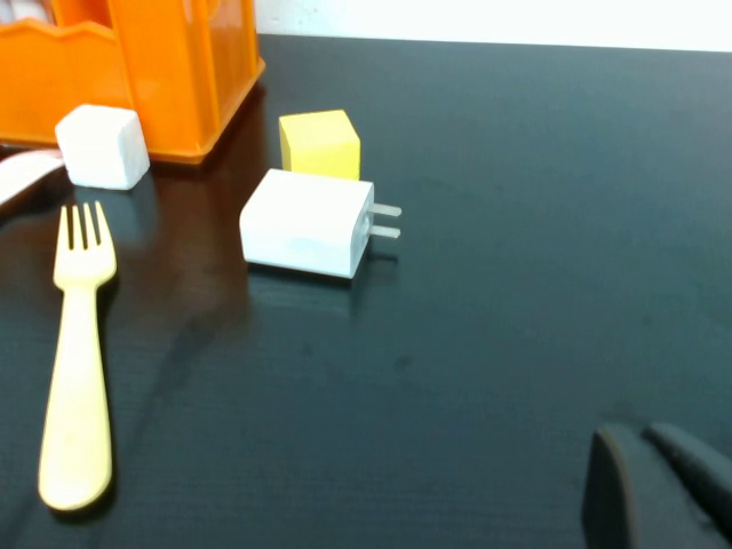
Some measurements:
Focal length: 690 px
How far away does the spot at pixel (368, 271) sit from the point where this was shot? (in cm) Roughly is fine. Measured from the camera, the spot at pixel (368, 271) is 35 centimetres away.
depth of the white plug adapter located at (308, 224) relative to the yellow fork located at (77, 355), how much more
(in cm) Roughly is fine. The extra depth of the white plug adapter located at (308, 224) over the yellow fork located at (77, 355) is 5 centimetres.
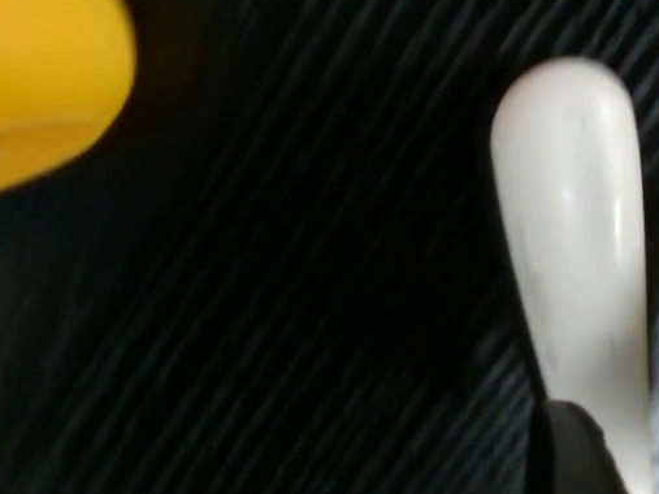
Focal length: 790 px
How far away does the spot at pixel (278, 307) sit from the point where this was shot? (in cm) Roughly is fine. Measured from the camera, the spot at pixel (278, 307) is 15 centimetres away.
